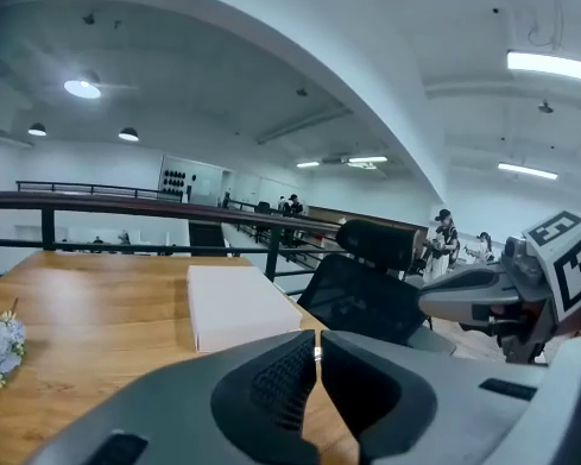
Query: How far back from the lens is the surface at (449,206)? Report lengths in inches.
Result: 138.4 in.
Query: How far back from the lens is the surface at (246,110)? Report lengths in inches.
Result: 166.8 in.
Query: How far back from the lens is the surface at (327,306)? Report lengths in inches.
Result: 27.4 in.
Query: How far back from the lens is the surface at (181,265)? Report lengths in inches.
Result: 27.1 in.
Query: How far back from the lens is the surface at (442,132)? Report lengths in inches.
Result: 101.7 in.
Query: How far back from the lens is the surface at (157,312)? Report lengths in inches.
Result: 15.3 in.
